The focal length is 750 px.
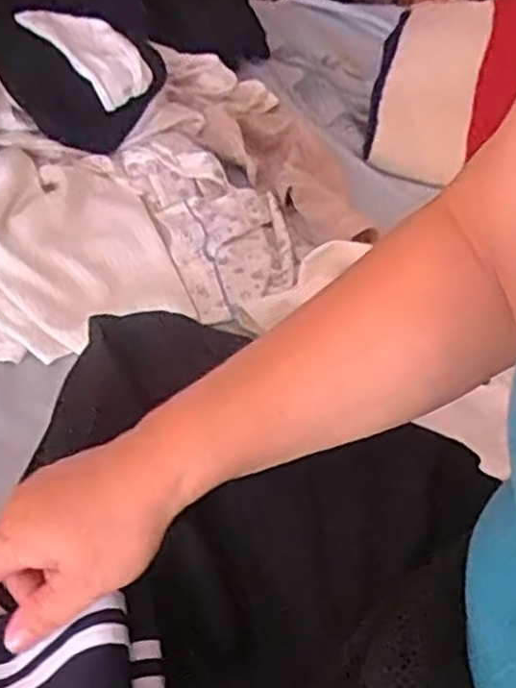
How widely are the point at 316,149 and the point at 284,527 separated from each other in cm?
66.6

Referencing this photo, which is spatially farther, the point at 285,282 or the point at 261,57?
the point at 261,57

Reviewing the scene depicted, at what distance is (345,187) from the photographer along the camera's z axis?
899mm

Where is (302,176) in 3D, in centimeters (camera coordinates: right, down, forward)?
(5.0, -18.0, 90.7)

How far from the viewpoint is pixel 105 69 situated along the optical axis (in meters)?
0.867

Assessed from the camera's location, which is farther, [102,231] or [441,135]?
[441,135]

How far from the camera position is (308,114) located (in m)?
1.062

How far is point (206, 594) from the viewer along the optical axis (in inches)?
15.75

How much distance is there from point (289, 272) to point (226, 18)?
0.479 m

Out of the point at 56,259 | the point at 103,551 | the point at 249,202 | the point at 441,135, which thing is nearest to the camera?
the point at 103,551

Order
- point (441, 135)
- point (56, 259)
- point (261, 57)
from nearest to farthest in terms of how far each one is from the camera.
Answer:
point (56, 259) < point (441, 135) < point (261, 57)

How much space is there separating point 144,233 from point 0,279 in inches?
6.33

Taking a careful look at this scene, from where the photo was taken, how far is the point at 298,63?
116.6cm

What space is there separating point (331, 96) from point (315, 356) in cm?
81.3

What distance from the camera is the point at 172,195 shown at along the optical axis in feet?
2.830

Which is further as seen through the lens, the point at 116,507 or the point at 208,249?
the point at 208,249

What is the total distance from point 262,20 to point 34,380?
742 mm

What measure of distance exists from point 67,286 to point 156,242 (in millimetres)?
113

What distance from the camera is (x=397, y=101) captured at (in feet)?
3.332

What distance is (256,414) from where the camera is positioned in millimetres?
361

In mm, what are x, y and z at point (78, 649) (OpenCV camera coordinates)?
(-90, 151, 351)

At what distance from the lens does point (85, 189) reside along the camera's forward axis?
0.841 m

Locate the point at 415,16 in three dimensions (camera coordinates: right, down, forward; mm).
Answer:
(218, -438, 1162)
